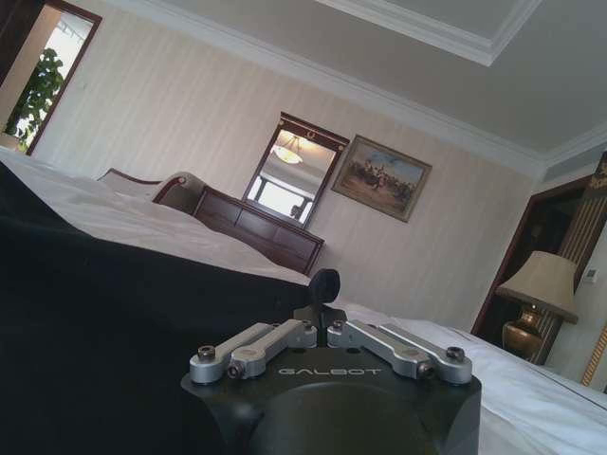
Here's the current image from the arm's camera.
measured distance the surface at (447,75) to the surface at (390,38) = 56 cm
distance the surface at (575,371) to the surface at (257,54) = 376 cm
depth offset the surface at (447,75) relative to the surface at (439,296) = -51 cm
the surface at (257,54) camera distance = 388 cm
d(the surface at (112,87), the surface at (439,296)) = 403 cm
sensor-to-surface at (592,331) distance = 200 cm
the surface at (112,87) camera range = 399 cm
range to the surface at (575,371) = 199 cm
